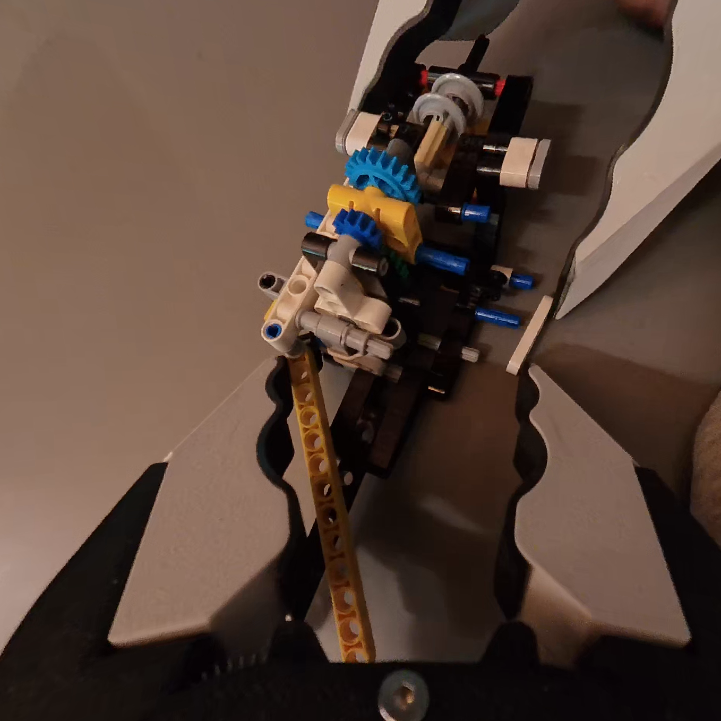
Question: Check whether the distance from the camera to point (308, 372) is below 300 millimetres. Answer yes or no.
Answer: yes

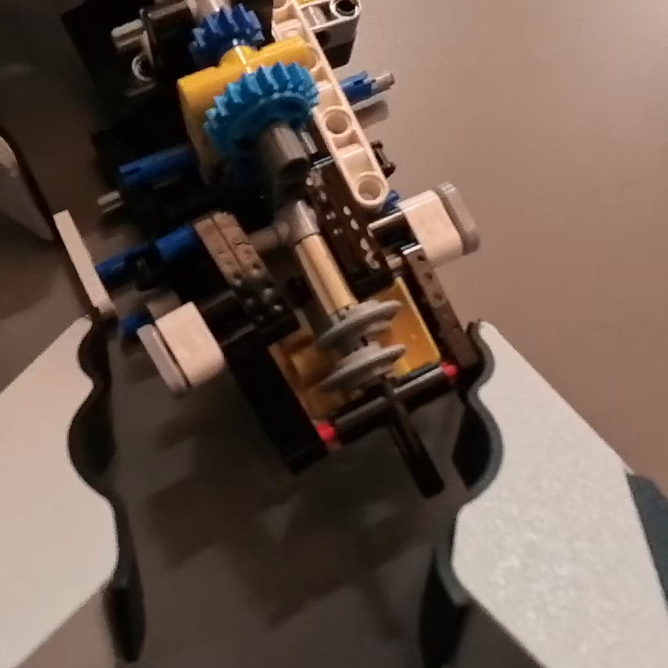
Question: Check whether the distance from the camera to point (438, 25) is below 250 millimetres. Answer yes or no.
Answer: yes

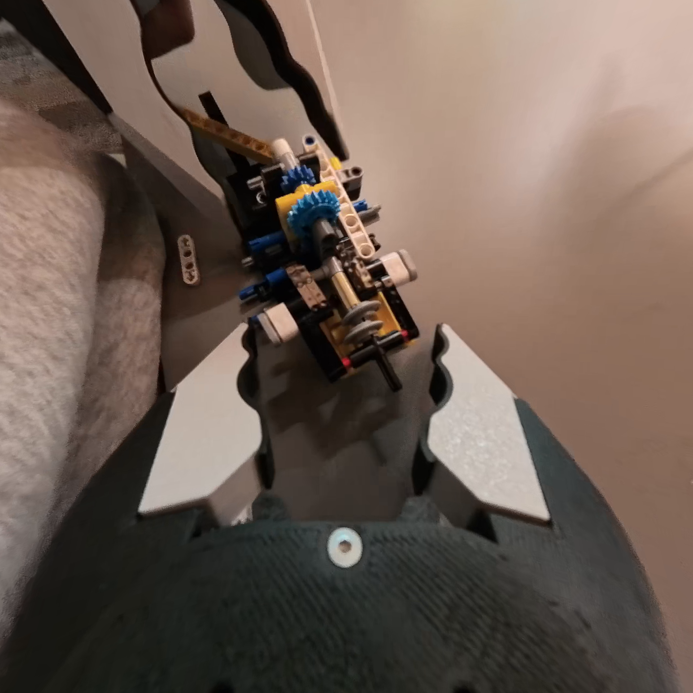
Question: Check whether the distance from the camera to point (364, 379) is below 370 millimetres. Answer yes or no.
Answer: yes

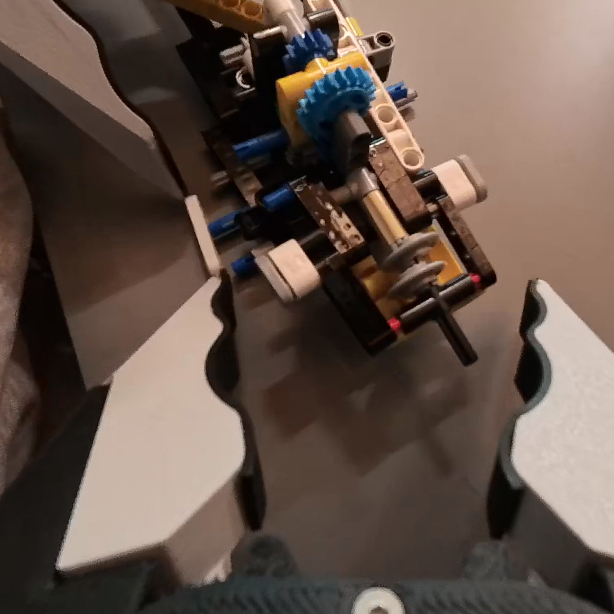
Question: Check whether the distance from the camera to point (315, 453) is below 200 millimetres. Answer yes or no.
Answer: yes

